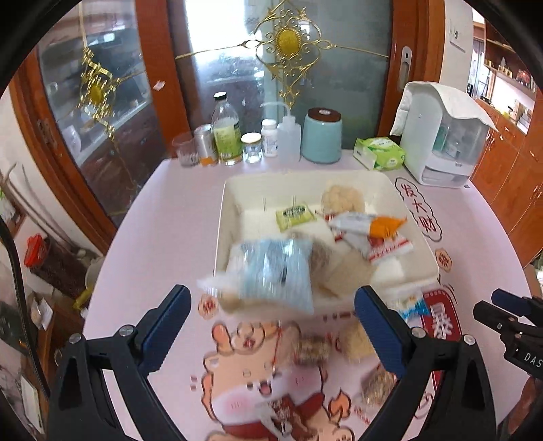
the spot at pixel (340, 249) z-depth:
36 cm.
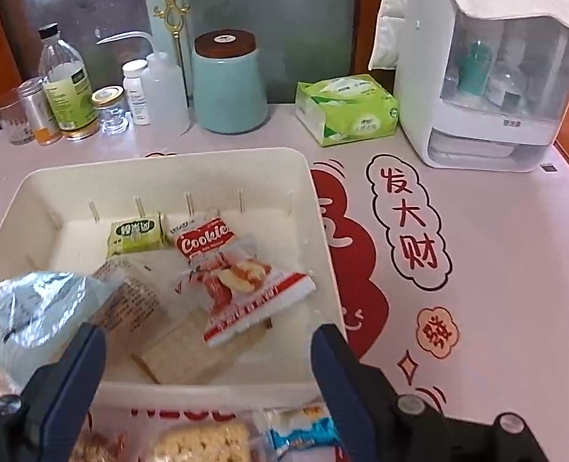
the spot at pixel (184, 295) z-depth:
32 cm.
